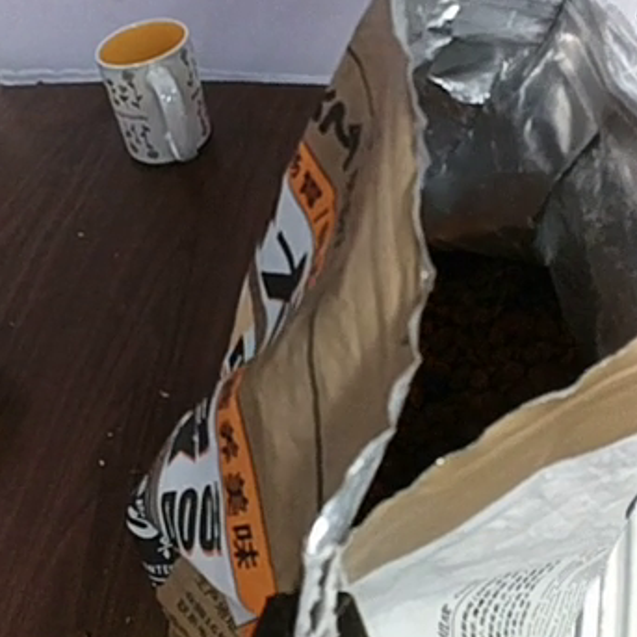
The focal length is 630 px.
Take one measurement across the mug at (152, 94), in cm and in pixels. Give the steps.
Physical size: about 8.2 cm
Opposite edges: (112, 104), (199, 83)
Size in pixels = sqrt((199 - 112)^2 + (104 - 83)^2) = 89 px
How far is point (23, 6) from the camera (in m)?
0.703
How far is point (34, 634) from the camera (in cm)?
33.5
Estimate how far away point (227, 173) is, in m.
0.578
